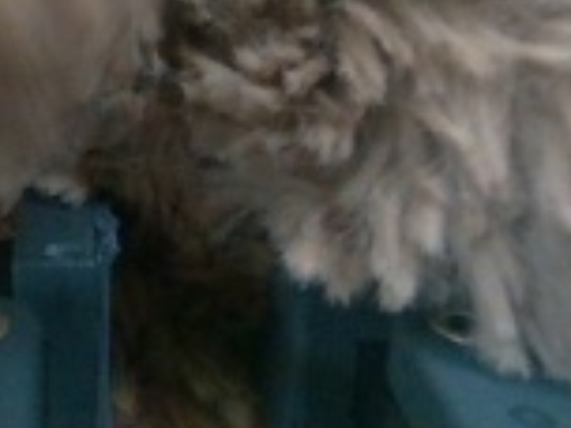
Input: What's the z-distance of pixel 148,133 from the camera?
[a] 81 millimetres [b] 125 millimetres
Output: a
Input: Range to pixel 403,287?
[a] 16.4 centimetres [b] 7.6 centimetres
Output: b
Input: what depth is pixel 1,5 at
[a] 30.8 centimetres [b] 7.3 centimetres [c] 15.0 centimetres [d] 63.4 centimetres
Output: b
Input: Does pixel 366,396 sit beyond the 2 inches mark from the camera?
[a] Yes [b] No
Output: a
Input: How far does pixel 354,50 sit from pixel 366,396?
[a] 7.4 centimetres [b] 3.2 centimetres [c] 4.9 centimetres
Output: b
